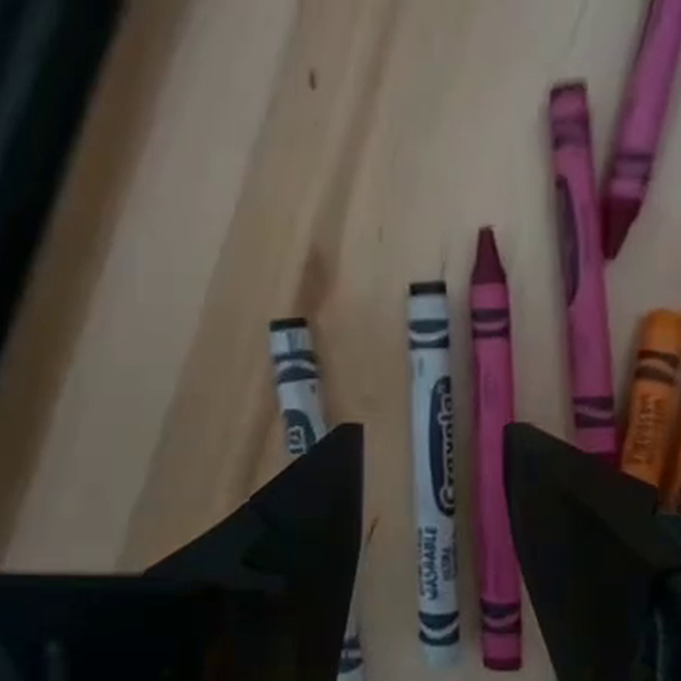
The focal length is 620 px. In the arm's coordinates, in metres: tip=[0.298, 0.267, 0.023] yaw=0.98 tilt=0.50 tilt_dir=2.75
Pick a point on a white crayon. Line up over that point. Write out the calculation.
White crayon: at (432, 496)
Where the gripper would land: (448, 450)
Offset right in the image ≈ -0.004 m
Offset up in the image ≈ -0.010 m
Image right, in the arm's axes = (cos(yaw), sin(yaw)) = (cos(0.98), sin(0.98)) = (0.557, 0.830)
Image up, in the arm's axes = (-sin(yaw), cos(yaw)) = (-0.830, 0.557)
Move = offset right × image right + offset up × image up = -0.004 × (0.557, 0.830) + (-0.010) × (-0.830, 0.557) = (0.006, -0.009) m
Goal = tip + move = (0.298, 0.267) + (0.006, -0.009) = (0.304, 0.258) m
Length of the move = √(0.006² + (-0.009)²) = 0.011 m
Already lined up (within 0.02 m)? 0.011 < 0.02, so yes
